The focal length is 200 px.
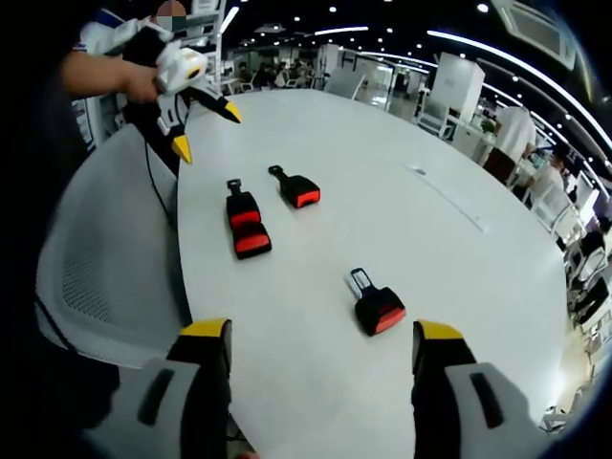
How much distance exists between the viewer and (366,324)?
21.2cm

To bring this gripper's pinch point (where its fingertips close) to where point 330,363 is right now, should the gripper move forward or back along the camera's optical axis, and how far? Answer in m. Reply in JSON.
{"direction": "forward", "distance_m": 0.063}

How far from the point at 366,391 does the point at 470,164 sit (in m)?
0.998

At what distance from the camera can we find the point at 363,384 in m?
0.172

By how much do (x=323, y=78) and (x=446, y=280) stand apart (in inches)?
213.09

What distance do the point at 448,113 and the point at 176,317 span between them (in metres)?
3.615

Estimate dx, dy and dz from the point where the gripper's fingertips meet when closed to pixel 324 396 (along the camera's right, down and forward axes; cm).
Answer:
(0.9, 10.7, 3.7)

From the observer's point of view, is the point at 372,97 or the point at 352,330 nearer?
the point at 352,330

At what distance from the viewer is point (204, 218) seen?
12.62 inches

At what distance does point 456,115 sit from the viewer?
108.91 inches

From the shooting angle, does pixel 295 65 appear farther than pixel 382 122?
Yes

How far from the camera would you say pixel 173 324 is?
0.192 m

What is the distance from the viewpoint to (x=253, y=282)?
25.0 cm

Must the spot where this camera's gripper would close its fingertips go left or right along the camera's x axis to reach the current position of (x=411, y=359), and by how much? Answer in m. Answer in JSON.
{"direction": "right", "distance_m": 0.116}

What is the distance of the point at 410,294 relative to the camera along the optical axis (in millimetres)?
254

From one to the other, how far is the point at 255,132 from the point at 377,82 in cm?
490.5

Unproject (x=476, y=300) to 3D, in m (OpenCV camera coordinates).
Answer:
(0.275, 0.110, 0.244)

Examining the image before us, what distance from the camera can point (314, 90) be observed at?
1.546m

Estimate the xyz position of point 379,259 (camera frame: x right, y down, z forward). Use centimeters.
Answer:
(10.0, 3.7, 29.2)

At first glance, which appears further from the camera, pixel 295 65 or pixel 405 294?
pixel 295 65

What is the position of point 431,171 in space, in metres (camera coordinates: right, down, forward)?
(0.375, -0.200, 0.537)

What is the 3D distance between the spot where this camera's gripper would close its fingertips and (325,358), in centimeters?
10.0

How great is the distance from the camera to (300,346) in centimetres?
20.1

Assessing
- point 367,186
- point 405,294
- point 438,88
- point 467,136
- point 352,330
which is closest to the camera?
point 352,330

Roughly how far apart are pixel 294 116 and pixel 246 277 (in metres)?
0.794

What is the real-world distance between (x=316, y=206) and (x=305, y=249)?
0.101m

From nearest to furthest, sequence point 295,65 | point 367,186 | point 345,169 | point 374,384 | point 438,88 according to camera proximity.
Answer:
point 374,384, point 367,186, point 345,169, point 438,88, point 295,65
